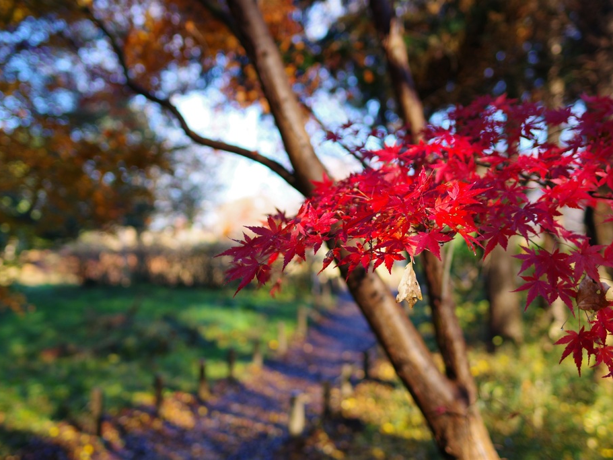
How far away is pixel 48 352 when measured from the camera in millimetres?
7498

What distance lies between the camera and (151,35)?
6715 mm

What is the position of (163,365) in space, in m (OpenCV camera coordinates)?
(-2.74, 2.59, 7.62)

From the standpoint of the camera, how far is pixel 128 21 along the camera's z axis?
6.88 metres

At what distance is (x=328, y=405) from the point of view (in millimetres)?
5487

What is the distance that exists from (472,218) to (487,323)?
21.0 ft

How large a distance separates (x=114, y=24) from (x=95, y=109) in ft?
21.1

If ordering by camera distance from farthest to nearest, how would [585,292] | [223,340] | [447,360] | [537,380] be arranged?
1. [223,340]
2. [537,380]
3. [447,360]
4. [585,292]

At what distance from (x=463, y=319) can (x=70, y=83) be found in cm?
1098

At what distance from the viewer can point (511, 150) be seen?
2145mm

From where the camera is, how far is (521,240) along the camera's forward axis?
852 cm

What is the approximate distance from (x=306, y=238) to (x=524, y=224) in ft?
2.57

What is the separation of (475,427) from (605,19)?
6081mm

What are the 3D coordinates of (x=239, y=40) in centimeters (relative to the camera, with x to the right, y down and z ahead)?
(-45, -129, 272)

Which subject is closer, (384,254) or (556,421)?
(384,254)

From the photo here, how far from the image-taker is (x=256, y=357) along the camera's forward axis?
26.3 ft

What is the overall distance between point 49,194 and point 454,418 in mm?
6219

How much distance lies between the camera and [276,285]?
7.28 ft

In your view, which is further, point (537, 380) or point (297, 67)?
point (297, 67)

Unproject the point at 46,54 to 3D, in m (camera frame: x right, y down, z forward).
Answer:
(-4.52, -3.05, 6.90)

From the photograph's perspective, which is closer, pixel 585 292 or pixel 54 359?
pixel 585 292

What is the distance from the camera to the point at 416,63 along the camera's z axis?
7.53 m

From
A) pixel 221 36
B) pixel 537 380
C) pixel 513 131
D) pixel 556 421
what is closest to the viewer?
pixel 513 131
